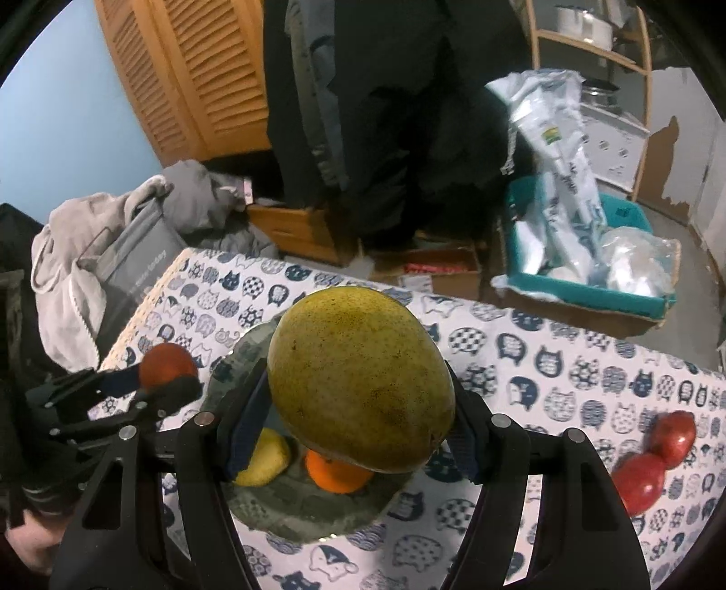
Prompt: For this image, determine the depth of the point at column 508, row 160.
Response: 32.2 centimetres.

Prompt: For this image, determine the depth of the point at column 344, row 196.
Response: 56.4 centimetres.

Prompt: For this image, determine the depth of the point at column 210, row 351.
Response: 36.6 centimetres.

Prompt: For this image, determine the depth of the point at column 526, row 357.
Response: 24.5 centimetres.

Prompt: For this image, determine the depth of the point at column 474, row 350.
Response: 26.4 centimetres.

Prompt: For this image, determine the depth of the point at column 365, row 500.
Response: 20.5 centimetres.

Prompt: depth of the point at column 589, row 261
Response: 33.8 centimetres.

Prompt: Let me check the distance from the point at column 474, row 350 to the point at column 365, row 500.
Response: 18.3 centimetres.

